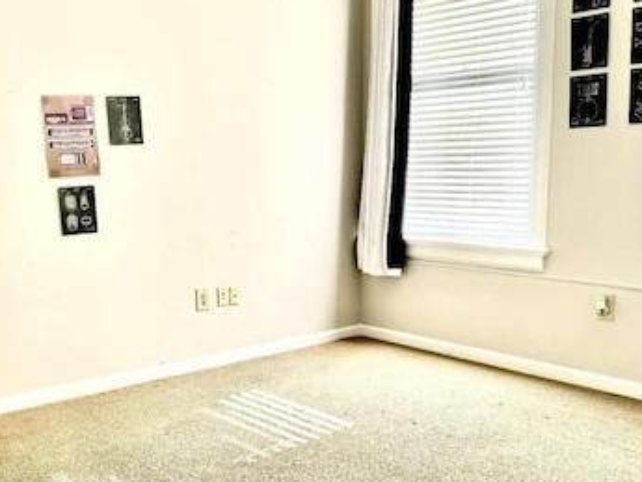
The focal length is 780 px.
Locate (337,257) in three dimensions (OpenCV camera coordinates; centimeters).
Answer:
(10, 11, 503)

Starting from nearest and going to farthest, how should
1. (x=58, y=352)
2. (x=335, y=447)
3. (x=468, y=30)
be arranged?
(x=335, y=447) → (x=58, y=352) → (x=468, y=30)

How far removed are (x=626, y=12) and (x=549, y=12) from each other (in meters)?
0.38

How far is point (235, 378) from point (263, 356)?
0.48 metres

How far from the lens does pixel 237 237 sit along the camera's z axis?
449 cm

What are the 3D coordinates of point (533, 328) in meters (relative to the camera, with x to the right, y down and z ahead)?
(1.11, 0.47, 4.28)

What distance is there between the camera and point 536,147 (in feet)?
13.7

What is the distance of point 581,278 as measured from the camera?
160 inches

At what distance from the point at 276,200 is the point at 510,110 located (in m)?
1.36

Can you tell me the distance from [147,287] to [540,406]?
6.75ft

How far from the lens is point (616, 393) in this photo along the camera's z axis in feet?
12.9

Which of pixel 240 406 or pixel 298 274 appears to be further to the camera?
pixel 298 274

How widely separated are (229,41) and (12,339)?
199cm

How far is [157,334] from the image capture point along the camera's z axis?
4.17 m

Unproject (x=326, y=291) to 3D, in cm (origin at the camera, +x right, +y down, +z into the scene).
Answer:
(3, 32, 499)

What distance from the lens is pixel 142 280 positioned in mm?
4096

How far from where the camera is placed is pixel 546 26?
4098mm

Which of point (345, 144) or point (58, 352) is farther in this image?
point (345, 144)

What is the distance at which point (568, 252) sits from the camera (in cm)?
409

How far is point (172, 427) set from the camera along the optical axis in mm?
3435

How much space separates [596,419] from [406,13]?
2468 millimetres

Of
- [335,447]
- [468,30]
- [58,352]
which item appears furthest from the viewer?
[468,30]
